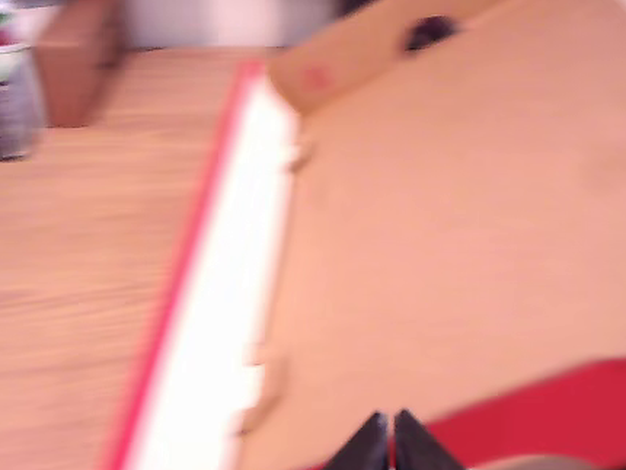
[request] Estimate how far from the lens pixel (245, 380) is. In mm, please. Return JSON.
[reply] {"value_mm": 258}
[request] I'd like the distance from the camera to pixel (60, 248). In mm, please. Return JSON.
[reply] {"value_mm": 359}
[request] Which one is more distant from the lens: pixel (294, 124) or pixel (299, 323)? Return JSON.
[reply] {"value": "pixel (294, 124)"}
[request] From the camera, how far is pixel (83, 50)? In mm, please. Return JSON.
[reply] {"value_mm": 458}
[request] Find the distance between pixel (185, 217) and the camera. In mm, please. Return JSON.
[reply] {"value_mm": 384}
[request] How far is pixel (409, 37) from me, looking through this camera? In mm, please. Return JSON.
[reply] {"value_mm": 442}
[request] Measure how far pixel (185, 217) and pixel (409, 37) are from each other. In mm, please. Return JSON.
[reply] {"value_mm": 190}
